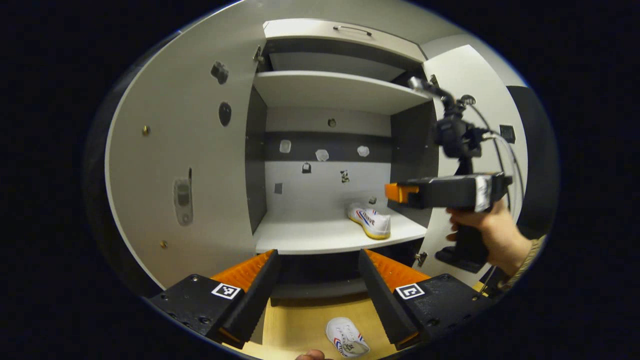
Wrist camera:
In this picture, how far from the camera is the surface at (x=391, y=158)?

56.0 centimetres.

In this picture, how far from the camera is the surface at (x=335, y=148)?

53.9 centimetres.

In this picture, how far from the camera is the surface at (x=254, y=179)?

41.2 centimetres.

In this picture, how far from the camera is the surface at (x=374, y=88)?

32.5 centimetres.

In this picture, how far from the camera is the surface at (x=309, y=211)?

57.5 centimetres.

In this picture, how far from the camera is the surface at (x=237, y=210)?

23.9 centimetres.

